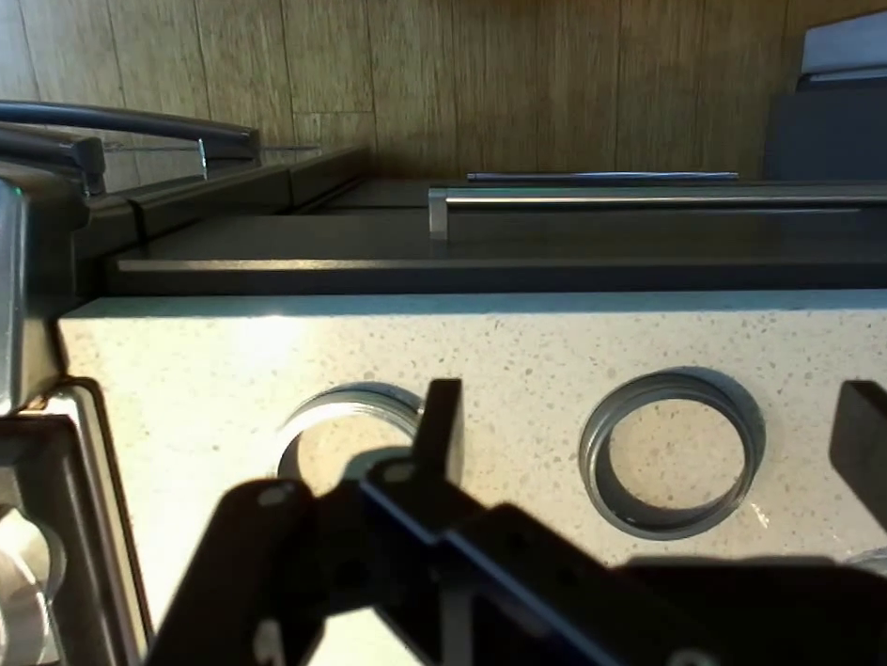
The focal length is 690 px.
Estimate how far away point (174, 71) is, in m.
1.261
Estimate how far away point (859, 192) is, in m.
0.395
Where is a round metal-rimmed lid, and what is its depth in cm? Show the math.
Pixel: (700, 387)
Edges: (579, 454), (762, 454)
Span in pixels = 762 - 579 = 183 px
Actual span ≈ 9.4 cm
Depth = focal length × actual span / span in pixels = 690 × 9.4 / 183 = 35.4 cm
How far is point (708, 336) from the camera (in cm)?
33.8
